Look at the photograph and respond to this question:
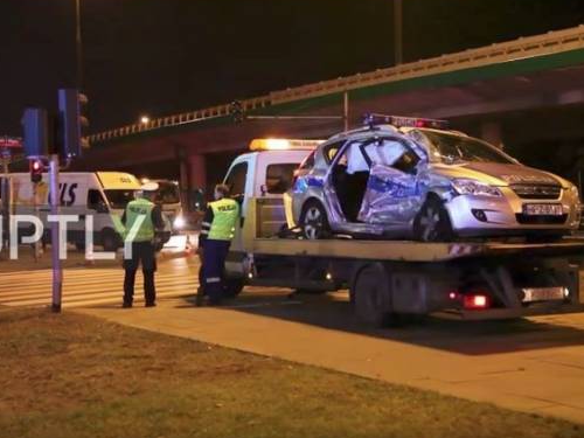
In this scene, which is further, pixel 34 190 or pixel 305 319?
pixel 34 190

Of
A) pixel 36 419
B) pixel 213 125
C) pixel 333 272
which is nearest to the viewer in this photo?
pixel 36 419

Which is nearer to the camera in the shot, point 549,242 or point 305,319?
point 549,242

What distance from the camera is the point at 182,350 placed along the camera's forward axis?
9804 millimetres

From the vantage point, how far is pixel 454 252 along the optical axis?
9.58 m

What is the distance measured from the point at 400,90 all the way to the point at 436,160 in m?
38.7

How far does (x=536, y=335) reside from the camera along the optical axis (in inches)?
427

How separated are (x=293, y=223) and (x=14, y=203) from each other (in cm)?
2237

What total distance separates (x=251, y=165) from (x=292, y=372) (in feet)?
22.7

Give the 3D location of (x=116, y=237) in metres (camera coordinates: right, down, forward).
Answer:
(-5.62, 0.60, 29.89)

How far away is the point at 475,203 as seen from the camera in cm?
1000

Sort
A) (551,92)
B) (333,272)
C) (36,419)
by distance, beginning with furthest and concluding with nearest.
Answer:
1. (551,92)
2. (333,272)
3. (36,419)

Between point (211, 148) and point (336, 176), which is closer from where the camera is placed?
point (336, 176)

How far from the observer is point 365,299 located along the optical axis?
38.0ft

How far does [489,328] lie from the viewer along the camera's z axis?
11520 mm

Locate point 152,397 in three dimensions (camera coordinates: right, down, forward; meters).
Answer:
(-1.10, 1.41, 7.39)

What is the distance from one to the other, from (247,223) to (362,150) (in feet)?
9.56

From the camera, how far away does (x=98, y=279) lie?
2008 centimetres

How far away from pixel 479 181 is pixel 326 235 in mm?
3087

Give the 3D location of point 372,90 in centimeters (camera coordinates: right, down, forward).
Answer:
(435, -699, 5084)

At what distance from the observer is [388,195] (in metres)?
11.4

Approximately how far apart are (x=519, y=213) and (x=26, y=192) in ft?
87.4

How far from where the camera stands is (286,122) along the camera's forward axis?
58547 mm
